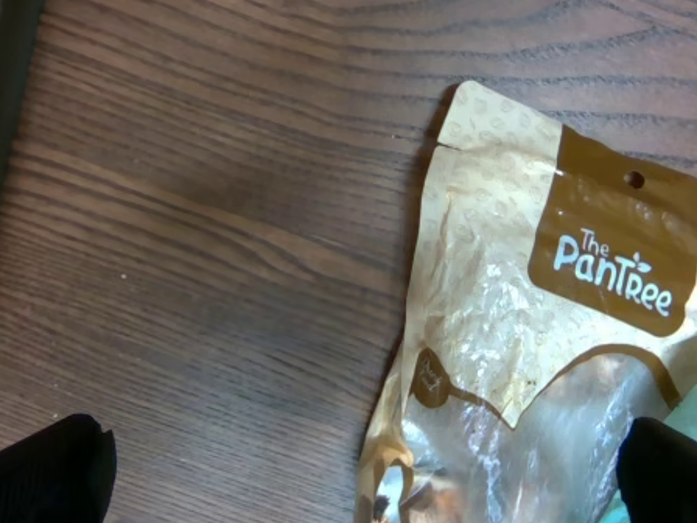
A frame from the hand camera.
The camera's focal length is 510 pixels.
greater camera distance (the point at x=595, y=391, the point at x=16, y=341): point at x=16, y=341
the point at x=319, y=382 camera distance (meters): 0.227
the point at x=434, y=355 depth value (meters): 0.184
3D dist the point at x=385, y=115 to the point at x=434, y=355 (meters): 0.096
the point at x=352, y=134 depth (meters): 0.204
Euclidean distance the point at x=16, y=341 to the point at x=175, y=182 (meters): 0.108
point-to-point distance the point at x=319, y=382–the point at x=595, y=391 (meters): 0.113
the point at x=385, y=115 depth estimate (meters): 0.202
